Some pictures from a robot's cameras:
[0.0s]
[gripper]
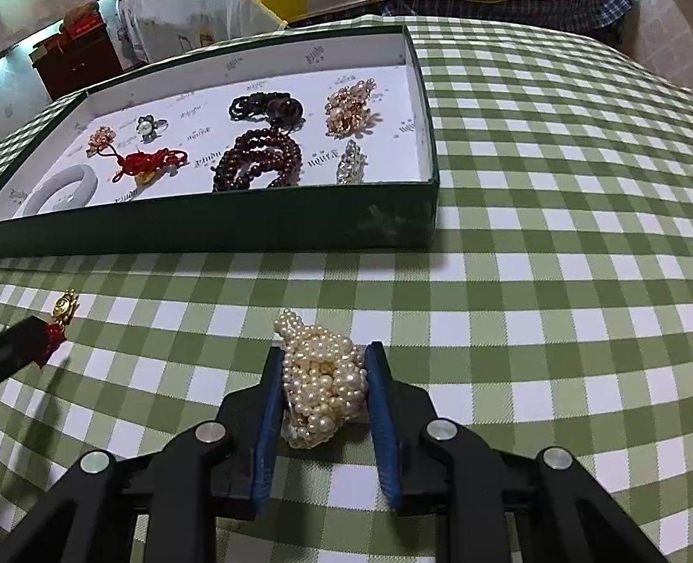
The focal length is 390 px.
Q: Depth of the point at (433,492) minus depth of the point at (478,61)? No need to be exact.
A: -21 centimetres.
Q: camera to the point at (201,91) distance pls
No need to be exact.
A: 30 centimetres.
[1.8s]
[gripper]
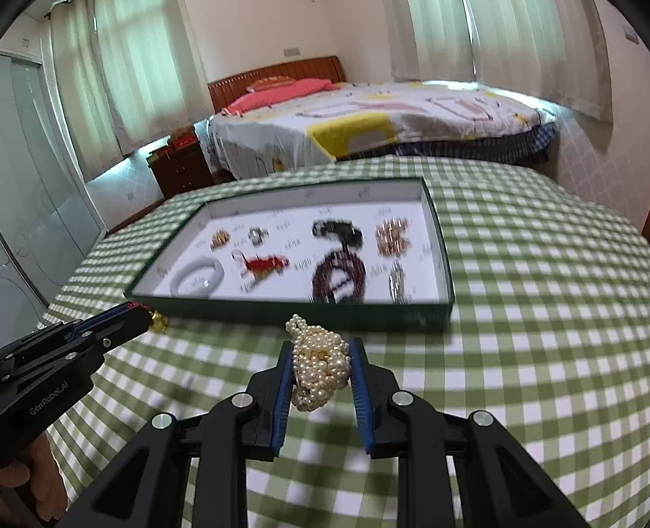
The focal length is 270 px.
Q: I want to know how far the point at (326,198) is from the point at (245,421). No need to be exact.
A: 32 centimetres.
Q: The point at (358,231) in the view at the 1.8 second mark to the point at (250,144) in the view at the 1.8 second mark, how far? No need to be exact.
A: 82 centimetres.
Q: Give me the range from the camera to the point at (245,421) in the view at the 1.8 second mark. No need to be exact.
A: 7 centimetres.
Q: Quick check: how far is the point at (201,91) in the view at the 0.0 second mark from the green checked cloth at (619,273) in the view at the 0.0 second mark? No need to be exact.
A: 34 centimetres.
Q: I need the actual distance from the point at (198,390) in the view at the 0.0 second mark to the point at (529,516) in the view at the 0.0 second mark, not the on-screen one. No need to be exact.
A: 12 centimetres.
